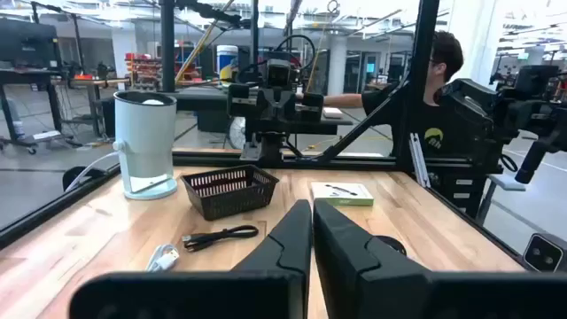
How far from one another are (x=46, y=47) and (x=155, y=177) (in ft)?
12.430

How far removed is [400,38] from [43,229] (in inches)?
150.38

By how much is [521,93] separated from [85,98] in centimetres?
457.8

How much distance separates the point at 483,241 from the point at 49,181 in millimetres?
2680

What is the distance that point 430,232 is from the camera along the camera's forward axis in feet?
1.432

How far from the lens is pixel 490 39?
2934mm

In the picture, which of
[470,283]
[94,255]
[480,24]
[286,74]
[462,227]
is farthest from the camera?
[480,24]

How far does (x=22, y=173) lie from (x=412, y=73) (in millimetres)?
2850

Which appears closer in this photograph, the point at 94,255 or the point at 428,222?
the point at 94,255

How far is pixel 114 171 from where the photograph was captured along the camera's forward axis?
56.6 cm

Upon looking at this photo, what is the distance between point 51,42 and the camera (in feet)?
10.426

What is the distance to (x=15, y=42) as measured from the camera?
291.3 cm

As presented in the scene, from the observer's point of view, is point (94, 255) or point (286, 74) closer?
point (94, 255)

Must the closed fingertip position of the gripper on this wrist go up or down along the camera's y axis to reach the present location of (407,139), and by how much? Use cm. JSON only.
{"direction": "up", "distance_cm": 7.4}

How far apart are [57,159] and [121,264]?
2837 mm

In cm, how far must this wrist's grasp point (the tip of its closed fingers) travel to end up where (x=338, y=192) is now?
43.1

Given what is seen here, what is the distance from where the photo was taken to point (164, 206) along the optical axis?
1.429 feet

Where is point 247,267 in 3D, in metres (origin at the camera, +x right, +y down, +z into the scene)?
(-0.008, 0.022, 0.059)

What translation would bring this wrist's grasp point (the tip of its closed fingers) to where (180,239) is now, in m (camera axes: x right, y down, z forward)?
(-0.148, 0.082, 0.263)

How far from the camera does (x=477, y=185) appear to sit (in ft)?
2.296

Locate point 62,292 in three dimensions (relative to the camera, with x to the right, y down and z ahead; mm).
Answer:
(-223, 131, 283)

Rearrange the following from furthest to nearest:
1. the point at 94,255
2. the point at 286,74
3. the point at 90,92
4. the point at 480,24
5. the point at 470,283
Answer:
the point at 90,92 > the point at 480,24 > the point at 286,74 > the point at 94,255 > the point at 470,283

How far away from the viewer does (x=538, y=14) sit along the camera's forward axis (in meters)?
3.293

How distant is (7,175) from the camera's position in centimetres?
217.8

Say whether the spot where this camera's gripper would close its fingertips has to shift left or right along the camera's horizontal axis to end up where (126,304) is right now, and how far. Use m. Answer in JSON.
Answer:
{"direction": "left", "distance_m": 0.030}

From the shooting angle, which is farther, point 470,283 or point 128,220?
point 128,220

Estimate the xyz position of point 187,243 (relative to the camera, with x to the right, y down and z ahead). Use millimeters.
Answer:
(-124, 102, 361)
